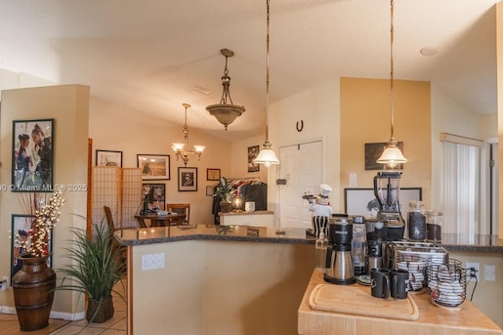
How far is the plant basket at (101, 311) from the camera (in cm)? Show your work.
Opposite edges: (86, 309), (114, 309)
Actual span ≈ 28.4 cm
Apparent span = 114 - 86 = 28 px
Focal length ≈ 290 px
Distance = focal length · actual span / apparent span = 290 · 28.4 / 28 = 294.1 cm
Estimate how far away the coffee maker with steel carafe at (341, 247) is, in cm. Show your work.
Opposite edges: (339, 217), (339, 284)
Actual span ≈ 32.7 cm
Apparent span = 284 - 217 = 67 px
Distance = focal length · actual span / apparent span = 290 · 32.7 / 67 = 141.5 cm
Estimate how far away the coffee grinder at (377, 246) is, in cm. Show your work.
Opposite edges: (370, 219), (370, 274)
Actual span ≈ 28.2 cm
Apparent span = 274 - 219 = 55 px
Distance = focal length · actual span / apparent span = 290 · 28.2 / 55 = 148.7 cm
